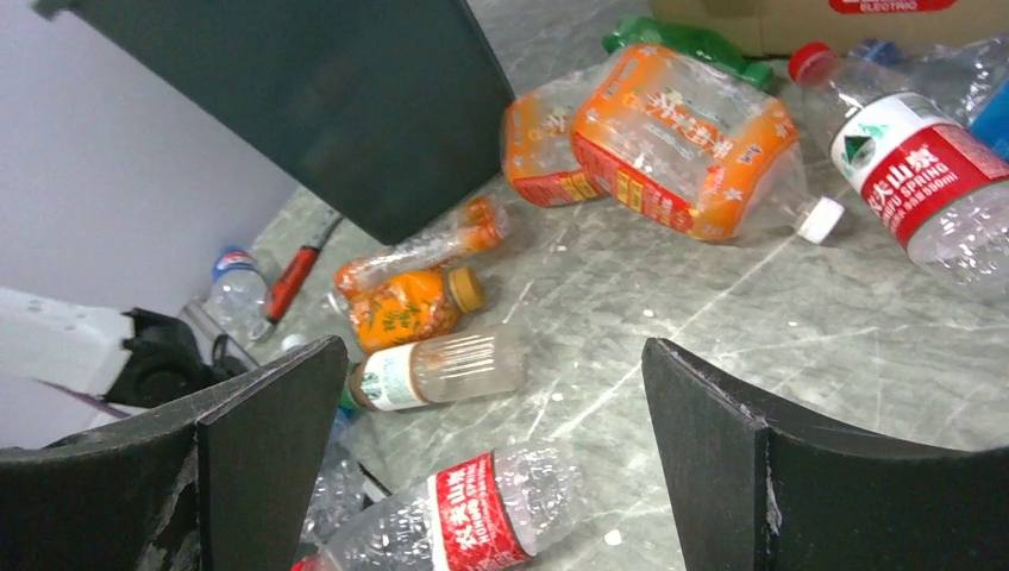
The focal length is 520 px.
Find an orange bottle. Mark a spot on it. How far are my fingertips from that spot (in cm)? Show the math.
Where the fingertips would meet: pixel (493, 348), depth ≈ 14.9 cm
Orange bottle: pixel (405, 312), depth ≈ 45.5 cm
Forward = object depth - fingertip depth = 45.5 - 14.9 = 30.6 cm
Right of the fingertips ≈ -9.0 cm
Down from the fingertips ≈ 0.7 cm
Straight-line distance = sqrt(forward^2 + right^2 + down^2) = sqrt(30.6^2 + (-9.0)^2 + 0.7^2) = 31.9 cm
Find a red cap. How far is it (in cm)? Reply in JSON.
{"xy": [814, 48], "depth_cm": 39.5}
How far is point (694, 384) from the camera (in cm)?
10.7
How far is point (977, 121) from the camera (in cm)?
32.7
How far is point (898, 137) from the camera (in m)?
0.31
